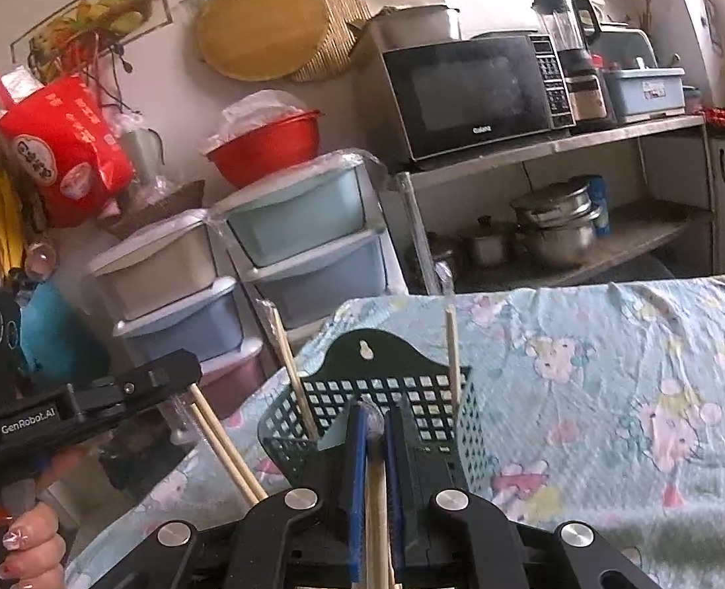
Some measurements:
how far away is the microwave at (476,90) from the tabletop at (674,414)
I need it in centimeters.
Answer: About 77.3 centimeters
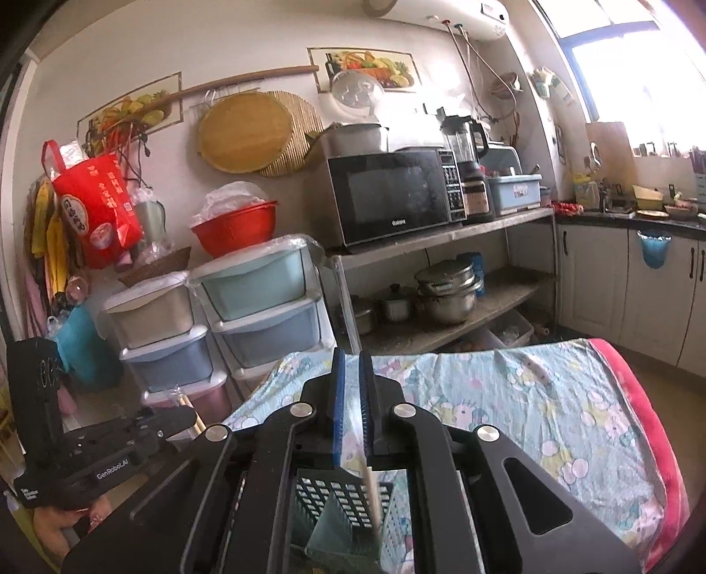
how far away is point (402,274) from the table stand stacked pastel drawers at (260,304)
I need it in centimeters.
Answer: About 68.5 centimeters
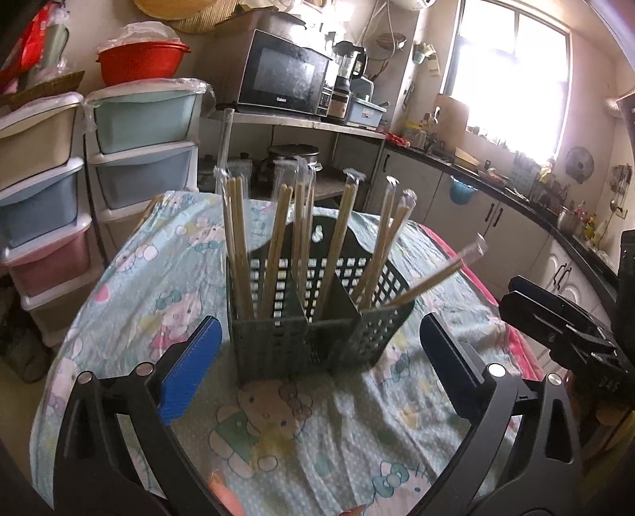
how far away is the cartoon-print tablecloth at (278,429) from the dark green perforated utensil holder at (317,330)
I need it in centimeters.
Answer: About 11.2 centimeters
